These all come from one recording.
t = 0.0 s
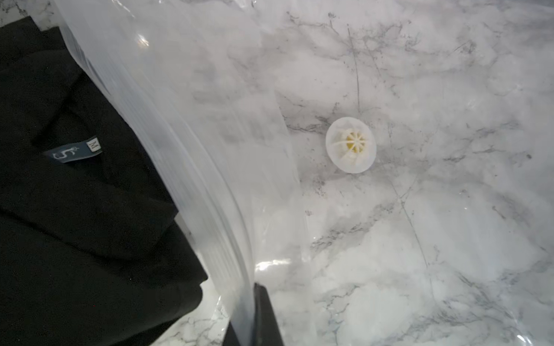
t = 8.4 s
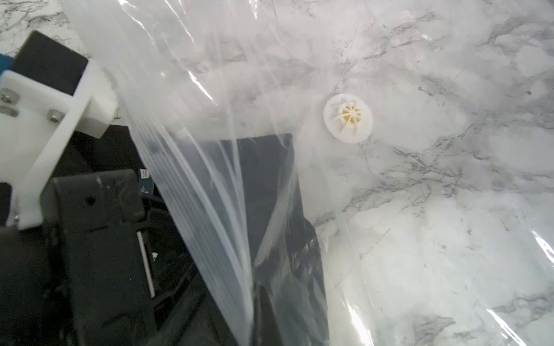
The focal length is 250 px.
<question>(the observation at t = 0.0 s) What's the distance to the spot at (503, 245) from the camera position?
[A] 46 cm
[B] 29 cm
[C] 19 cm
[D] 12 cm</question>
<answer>[B] 29 cm</answer>
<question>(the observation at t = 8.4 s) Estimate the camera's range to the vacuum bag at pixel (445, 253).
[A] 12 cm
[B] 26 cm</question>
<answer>[B] 26 cm</answer>
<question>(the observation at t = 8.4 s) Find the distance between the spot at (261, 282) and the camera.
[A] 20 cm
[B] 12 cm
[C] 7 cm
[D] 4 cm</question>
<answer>[A] 20 cm</answer>
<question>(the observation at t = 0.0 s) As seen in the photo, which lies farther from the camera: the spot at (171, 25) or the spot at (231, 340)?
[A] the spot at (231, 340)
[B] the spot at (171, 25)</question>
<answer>[B] the spot at (171, 25)</answer>
